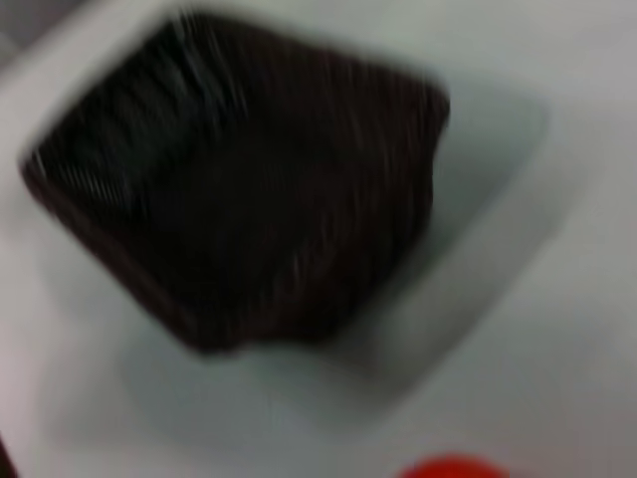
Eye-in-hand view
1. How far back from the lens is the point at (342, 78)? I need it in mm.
Roughly 402 mm.
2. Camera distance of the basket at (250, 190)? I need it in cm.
Roughly 46.2 cm.
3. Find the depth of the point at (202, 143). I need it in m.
Roughly 0.505 m.
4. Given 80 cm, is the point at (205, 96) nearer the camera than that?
Yep.
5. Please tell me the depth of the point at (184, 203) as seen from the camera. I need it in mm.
Roughly 477 mm.
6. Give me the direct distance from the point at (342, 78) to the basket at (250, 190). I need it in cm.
Roughly 11.5 cm.
